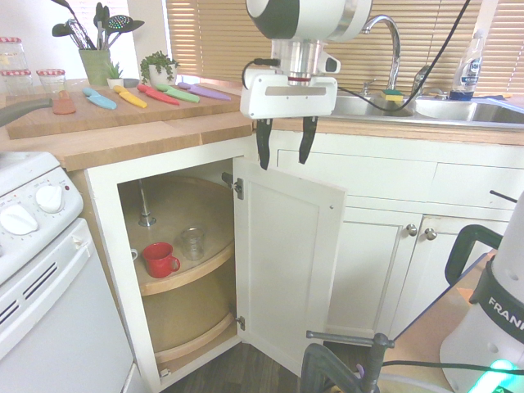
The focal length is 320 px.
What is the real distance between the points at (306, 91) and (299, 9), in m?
0.196
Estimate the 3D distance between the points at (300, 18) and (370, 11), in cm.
11.1
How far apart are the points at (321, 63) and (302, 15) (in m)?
0.154
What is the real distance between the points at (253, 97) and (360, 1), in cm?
20.2
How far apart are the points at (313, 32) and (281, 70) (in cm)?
10.9
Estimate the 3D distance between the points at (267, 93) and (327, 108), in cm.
14.4
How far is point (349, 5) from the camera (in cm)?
41.9
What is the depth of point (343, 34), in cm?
45.6
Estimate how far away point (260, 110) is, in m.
0.543
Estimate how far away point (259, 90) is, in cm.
52.6
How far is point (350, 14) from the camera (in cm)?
42.7
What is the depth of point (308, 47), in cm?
51.7
